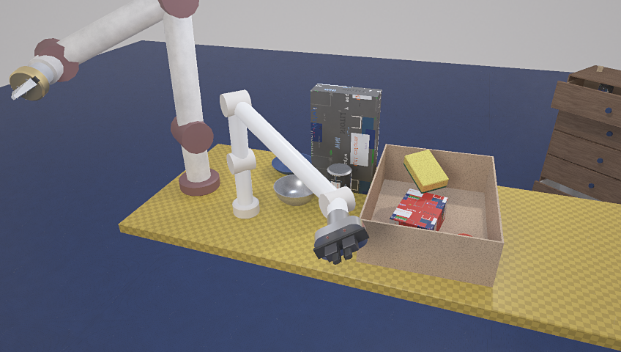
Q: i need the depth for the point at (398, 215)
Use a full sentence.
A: Looking through the camera, the point at (398, 215) is about 3.5 feet away.
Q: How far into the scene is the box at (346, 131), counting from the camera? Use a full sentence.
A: The range from the camera to the box at (346, 131) is 3.9 feet.
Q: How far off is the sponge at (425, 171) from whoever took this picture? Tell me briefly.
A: The sponge at (425, 171) is at a depth of 3.8 feet.
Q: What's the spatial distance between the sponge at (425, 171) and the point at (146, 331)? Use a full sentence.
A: The segment joining the sponge at (425, 171) and the point at (146, 331) has a length of 4.5 feet.
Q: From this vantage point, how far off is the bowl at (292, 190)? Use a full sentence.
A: The camera sees the bowl at (292, 190) at a depth of 4.2 feet.
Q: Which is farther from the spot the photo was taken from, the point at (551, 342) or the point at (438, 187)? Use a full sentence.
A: Of the point at (551, 342) and the point at (438, 187), the one with the larger depth is the point at (551, 342).
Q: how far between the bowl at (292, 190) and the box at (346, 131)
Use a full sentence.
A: The distance separating the bowl at (292, 190) and the box at (346, 131) is roughly 0.8 feet.
